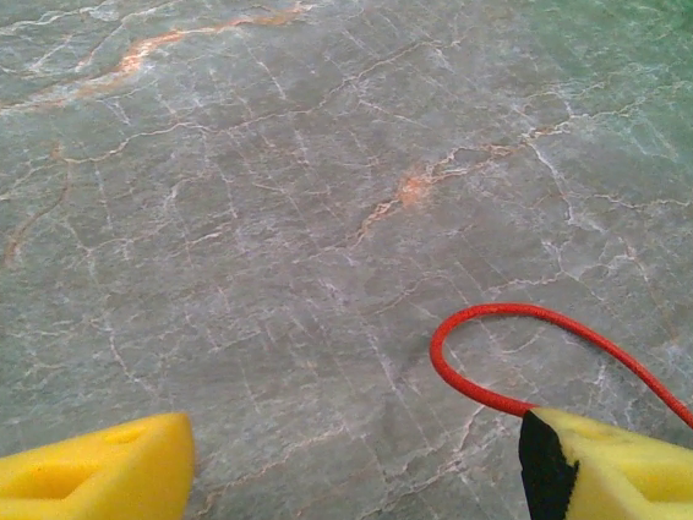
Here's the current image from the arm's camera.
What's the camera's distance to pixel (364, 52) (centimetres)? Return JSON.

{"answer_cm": 20.4}

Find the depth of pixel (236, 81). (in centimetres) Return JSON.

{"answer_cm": 18.0}

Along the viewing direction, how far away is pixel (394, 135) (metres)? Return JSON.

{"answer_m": 0.183}

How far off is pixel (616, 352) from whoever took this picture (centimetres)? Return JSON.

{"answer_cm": 15.1}

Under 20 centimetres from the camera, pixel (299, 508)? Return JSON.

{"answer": true}

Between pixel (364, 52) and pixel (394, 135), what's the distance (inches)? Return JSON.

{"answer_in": 1.9}

